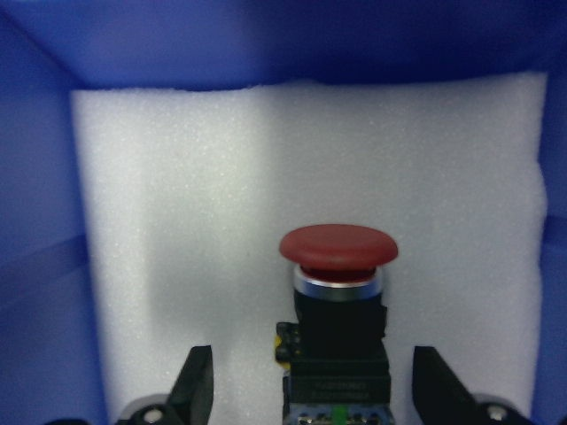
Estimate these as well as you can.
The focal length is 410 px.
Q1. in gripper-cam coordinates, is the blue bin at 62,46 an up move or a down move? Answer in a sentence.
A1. For pointing at the blue bin at 62,46, the required shift in the wrist image is up.

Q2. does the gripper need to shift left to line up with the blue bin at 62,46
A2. yes

